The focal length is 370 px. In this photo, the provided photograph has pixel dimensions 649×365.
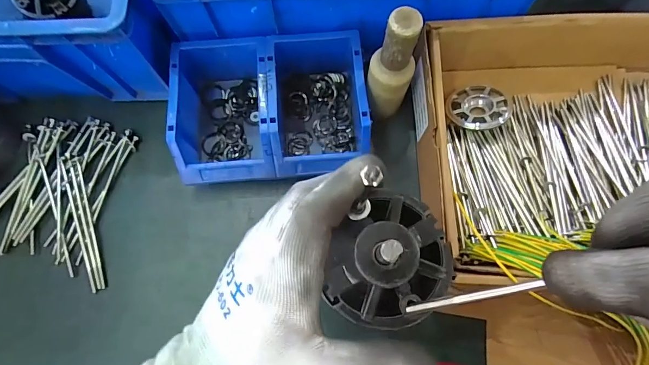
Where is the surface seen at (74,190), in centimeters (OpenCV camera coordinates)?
(-29.5, 0.9, 43.6)

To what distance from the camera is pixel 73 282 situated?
1.356ft

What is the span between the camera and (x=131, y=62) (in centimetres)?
40.1

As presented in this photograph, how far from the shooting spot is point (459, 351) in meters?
0.393

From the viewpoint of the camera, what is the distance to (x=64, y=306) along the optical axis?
1.350ft

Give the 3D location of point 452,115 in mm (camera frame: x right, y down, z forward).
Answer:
(150, -78, 430)

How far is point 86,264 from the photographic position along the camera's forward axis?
415 millimetres

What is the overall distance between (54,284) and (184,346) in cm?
32.5

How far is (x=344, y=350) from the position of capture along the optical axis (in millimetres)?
177

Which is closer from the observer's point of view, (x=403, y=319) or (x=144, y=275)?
(x=403, y=319)

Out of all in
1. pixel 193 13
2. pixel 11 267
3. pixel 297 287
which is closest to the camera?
pixel 297 287

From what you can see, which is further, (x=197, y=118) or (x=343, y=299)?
(x=197, y=118)

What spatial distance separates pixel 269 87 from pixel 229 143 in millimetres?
92

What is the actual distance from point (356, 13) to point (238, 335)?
14.14 inches

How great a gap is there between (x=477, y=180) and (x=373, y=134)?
0.135 meters

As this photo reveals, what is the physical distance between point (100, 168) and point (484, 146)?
0.458 meters

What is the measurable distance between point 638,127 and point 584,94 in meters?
0.069

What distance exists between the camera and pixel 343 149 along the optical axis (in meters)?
0.452

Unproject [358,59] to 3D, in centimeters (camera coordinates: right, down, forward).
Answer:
(3.8, -13.7, 40.9)

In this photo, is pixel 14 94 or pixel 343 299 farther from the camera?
pixel 14 94

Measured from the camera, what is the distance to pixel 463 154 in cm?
42.2

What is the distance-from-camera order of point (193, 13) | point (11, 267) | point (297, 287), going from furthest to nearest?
point (11, 267), point (193, 13), point (297, 287)

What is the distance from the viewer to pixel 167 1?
0.371 metres
